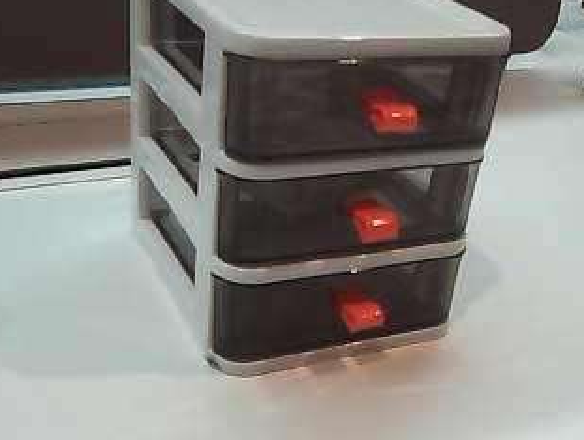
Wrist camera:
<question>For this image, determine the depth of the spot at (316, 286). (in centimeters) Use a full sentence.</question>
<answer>Looking through the camera, the spot at (316, 286) is about 39.4 centimeters away.</answer>
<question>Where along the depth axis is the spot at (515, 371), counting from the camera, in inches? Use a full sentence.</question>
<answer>The spot at (515, 371) is at a depth of 16.3 inches.</answer>
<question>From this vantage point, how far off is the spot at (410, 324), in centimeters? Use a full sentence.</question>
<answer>Along the camera's viewing axis, the spot at (410, 324) is 42.8 centimeters out.</answer>
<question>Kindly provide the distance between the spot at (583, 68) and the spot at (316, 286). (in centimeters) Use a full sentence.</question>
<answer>Taking depth into account, the spot at (583, 68) and the spot at (316, 286) are 67.3 centimeters apart.</answer>
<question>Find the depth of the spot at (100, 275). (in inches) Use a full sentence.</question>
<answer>Along the camera's viewing axis, the spot at (100, 275) is 18.2 inches out.</answer>
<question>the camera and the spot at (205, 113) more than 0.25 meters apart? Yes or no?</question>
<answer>Yes</answer>
